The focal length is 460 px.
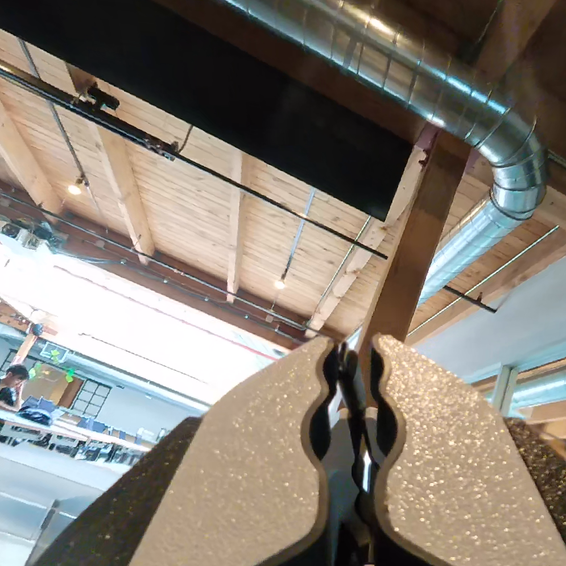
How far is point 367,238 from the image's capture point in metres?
4.150

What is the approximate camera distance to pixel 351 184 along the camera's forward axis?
8.200 ft

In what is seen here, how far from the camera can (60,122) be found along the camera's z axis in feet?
16.930

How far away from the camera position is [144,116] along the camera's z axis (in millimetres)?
4408

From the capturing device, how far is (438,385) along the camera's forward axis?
96mm

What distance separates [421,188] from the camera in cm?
231.1

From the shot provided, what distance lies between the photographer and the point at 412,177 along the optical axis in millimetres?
3120

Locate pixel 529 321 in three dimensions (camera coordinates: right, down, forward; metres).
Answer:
(1.872, 0.279, 3.195)

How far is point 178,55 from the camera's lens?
2.618 metres

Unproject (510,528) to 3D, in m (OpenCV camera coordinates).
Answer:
(0.035, 0.037, 0.060)

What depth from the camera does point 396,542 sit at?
6.0cm
